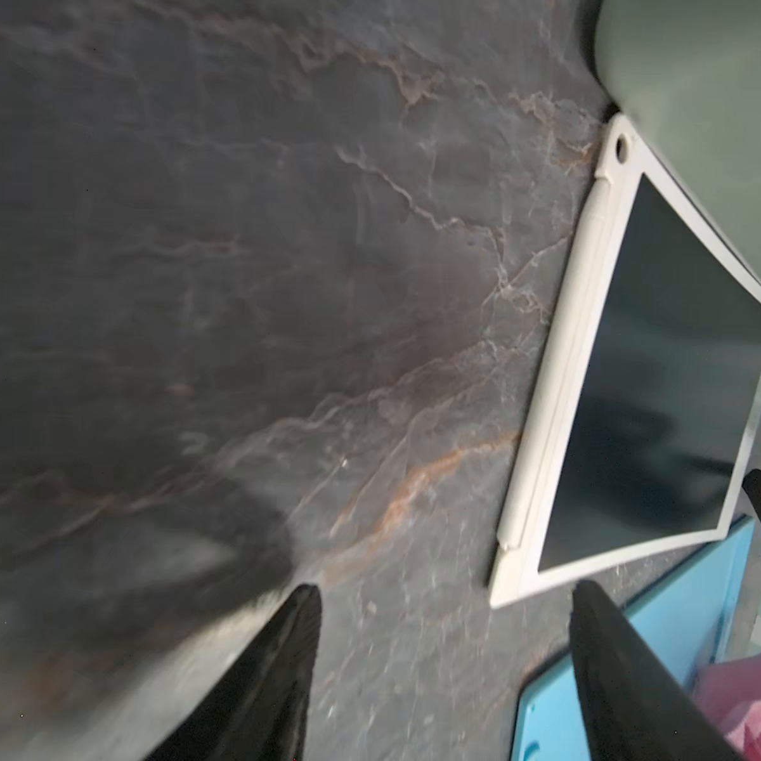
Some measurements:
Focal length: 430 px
How far the fingers are from the pink cloth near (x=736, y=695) (mm)?
roughly 358 millimetres
Gripper-to-tablet alignment offset, please. [mm]
100 millimetres right; 21 millimetres up
How far past the fingertips, in the pointing direction, is the tablet (mm)?
roughly 114 millimetres
